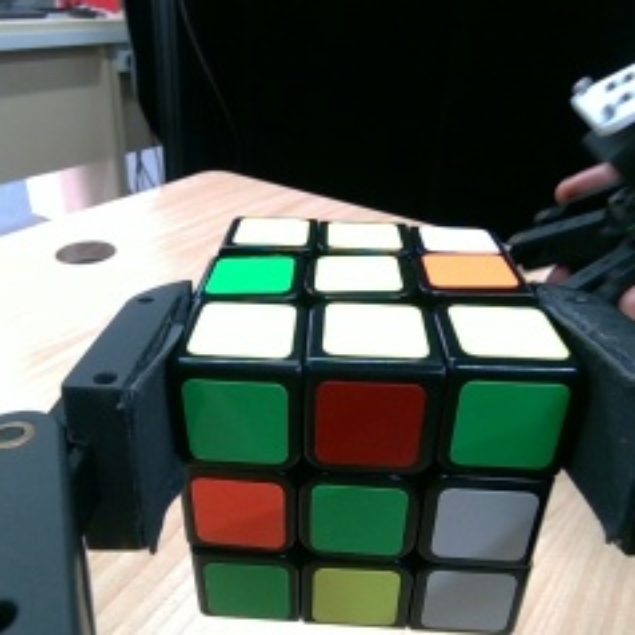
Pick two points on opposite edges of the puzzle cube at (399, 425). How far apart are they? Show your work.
True size ≈ 5.7 cm
Edge pixels: (176, 411), (567, 437)
Apparent size = √((567 - 176)² + (437 - 411)²) = 392 px
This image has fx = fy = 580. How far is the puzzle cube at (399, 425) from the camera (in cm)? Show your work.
Depth = focal length × true size / apparent size = 580 × 5.7 / 392 = 8.4 cm
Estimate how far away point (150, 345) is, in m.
0.083
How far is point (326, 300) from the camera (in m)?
0.094
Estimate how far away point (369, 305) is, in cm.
9.1
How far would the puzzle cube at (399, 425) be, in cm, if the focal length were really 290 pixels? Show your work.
Depth = focal length × true size / apparent size = 290 × 5.7 / 392 = 4.2 cm
